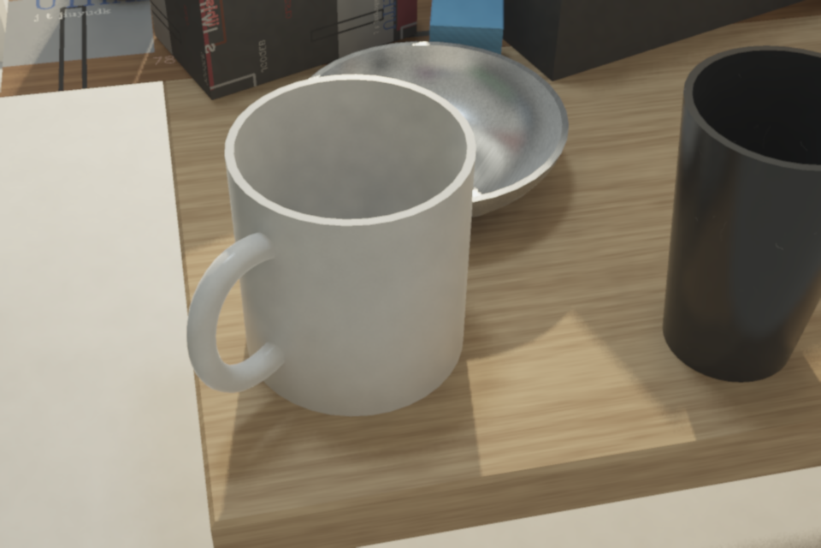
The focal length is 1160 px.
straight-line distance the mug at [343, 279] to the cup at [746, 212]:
13.7cm.
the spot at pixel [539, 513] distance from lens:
43.6cm.
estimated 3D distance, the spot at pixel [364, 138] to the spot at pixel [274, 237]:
8.3cm.
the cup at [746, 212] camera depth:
38.7cm.
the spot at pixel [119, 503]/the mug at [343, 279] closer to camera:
The mug at [343, 279].
